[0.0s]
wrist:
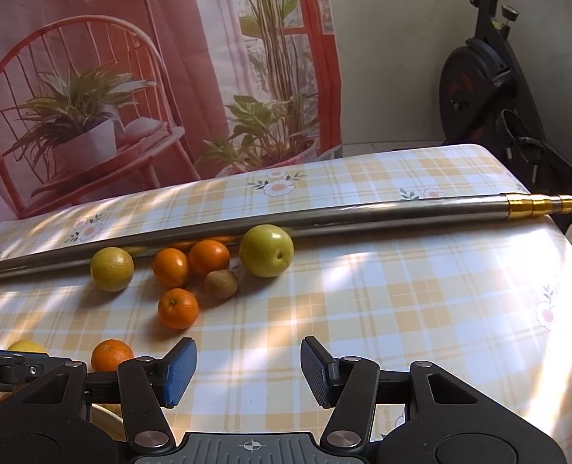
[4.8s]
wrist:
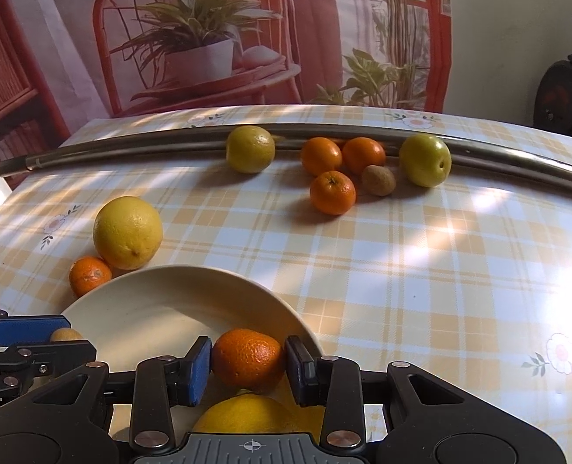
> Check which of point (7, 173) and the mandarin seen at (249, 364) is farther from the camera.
point (7, 173)
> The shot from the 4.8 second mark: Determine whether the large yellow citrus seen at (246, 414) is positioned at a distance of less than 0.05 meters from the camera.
no
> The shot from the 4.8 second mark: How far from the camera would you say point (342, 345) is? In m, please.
0.182 meters
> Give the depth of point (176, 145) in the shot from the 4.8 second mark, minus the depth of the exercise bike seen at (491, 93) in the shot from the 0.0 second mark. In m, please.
-0.434 meters
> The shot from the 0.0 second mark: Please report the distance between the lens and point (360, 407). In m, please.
0.067 meters
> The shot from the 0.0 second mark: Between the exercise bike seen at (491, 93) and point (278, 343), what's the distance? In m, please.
0.985 meters
